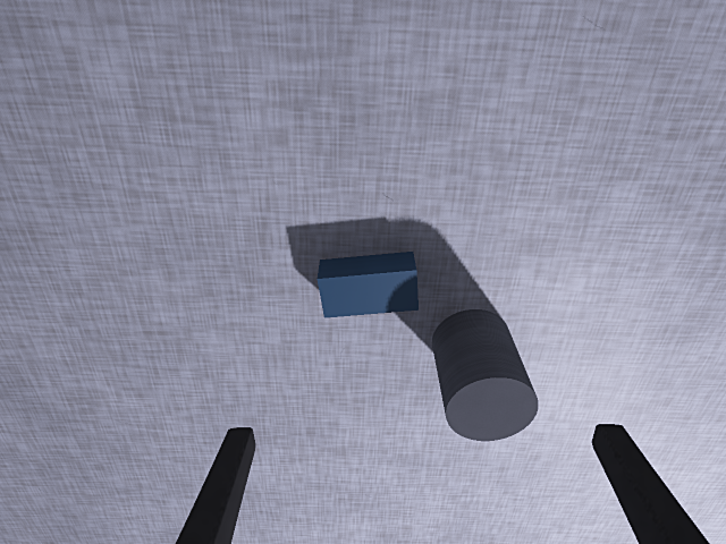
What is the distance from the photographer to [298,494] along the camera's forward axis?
0.408 m

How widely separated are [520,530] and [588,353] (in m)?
0.219

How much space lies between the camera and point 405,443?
1.223 feet

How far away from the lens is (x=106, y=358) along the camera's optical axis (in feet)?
1.064

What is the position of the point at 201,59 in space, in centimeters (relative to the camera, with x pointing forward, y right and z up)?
(22.4, -7.7, 10.1)

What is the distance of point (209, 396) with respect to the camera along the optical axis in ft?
1.129

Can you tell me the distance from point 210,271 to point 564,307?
0.223 meters

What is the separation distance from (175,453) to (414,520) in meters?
0.219

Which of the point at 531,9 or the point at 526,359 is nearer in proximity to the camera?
the point at 531,9

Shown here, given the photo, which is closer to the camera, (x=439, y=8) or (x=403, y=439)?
(x=439, y=8)

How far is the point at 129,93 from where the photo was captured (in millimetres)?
232

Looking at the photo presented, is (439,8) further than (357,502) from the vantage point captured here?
No

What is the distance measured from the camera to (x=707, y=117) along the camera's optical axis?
0.239m

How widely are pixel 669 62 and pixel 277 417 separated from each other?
32.5 cm

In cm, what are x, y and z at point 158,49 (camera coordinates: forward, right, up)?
(22.2, -9.6, 10.5)

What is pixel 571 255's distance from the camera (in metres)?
0.282

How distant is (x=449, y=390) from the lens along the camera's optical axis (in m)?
0.264

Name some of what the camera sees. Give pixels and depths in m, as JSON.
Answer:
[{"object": "cylinder", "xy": [482, 376], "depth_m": 0.254}, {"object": "block", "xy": [368, 285], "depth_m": 0.267}]
